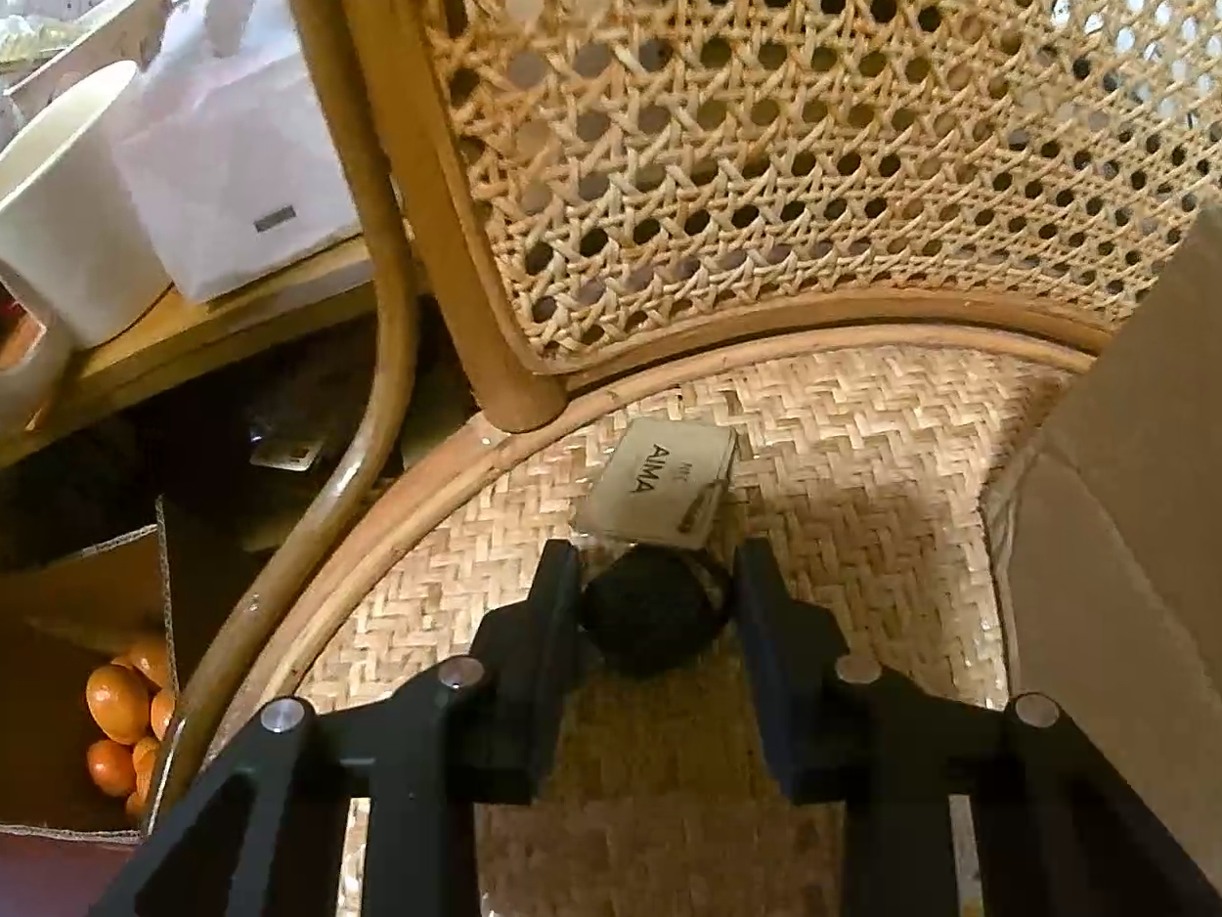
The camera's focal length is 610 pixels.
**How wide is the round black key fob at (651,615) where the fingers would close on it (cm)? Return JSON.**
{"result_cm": 3}

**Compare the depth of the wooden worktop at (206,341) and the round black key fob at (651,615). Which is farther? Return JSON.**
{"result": "wooden worktop"}

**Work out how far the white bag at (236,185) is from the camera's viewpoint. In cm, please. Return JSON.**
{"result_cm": 15}

